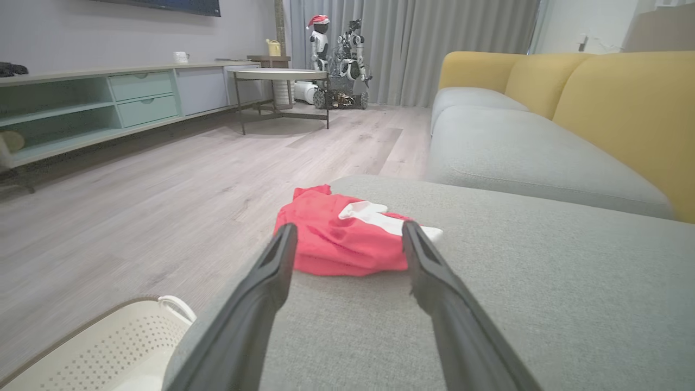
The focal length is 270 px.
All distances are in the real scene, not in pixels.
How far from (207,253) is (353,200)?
2.355ft

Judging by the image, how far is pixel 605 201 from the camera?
1.961ft

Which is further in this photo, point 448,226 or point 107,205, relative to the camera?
point 107,205

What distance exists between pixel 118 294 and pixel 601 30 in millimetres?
2789

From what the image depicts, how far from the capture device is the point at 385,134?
227.1 centimetres

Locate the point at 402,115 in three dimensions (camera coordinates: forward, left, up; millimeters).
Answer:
(3034, -616, 1056)

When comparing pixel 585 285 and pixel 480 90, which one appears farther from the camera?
pixel 480 90

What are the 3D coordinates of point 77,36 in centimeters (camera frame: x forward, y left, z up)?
(144.1, 158.8, 100.3)

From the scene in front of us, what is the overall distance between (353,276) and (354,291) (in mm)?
22

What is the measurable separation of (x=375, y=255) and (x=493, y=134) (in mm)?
833

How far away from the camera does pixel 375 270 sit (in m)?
0.27

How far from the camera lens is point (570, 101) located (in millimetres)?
1267

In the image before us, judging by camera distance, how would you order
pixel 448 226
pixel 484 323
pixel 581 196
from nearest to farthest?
pixel 484 323 → pixel 448 226 → pixel 581 196

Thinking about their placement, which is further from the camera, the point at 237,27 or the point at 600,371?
the point at 237,27

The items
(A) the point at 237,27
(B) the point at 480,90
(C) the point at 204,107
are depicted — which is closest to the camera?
(C) the point at 204,107

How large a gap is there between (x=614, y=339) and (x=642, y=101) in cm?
101.0

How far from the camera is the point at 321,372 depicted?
0.22 m

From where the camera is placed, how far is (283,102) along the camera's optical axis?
3136 millimetres

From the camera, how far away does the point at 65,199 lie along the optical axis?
1.16 m

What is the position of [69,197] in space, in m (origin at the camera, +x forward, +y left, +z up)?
(1.175, 1.301, 0.046)

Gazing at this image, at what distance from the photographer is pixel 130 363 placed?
504mm

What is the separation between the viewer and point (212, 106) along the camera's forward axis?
85.48 inches

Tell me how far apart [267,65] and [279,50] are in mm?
301
